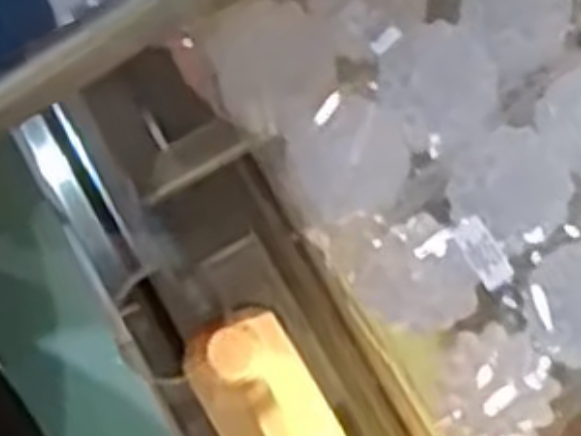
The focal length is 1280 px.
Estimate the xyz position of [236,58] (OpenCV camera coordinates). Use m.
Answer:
(-0.025, -0.075, 0.602)

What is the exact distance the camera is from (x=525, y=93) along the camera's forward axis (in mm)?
607

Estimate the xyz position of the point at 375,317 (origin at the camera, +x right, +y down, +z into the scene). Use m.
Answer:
(0.039, 0.045, 0.589)

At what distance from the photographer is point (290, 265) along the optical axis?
3.379 ft

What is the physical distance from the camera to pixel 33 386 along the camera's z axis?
0.65 metres

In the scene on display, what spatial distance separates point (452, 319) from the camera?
0.59 metres

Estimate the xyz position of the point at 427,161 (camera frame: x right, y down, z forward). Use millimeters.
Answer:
(65, -27, 599)

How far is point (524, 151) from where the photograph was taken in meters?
0.58

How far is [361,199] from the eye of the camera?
0.60m

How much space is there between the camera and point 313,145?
23.59 inches

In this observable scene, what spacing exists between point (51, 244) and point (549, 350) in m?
0.33

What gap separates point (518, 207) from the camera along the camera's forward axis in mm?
577

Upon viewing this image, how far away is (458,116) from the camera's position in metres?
0.60
